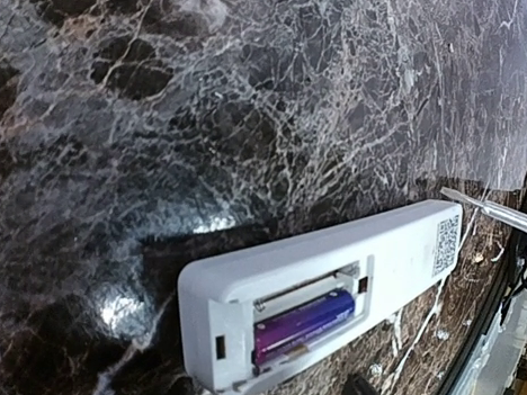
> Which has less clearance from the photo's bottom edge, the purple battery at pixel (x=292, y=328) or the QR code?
the purple battery
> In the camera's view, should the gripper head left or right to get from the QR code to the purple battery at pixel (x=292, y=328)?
left
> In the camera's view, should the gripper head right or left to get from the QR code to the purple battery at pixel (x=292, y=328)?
left
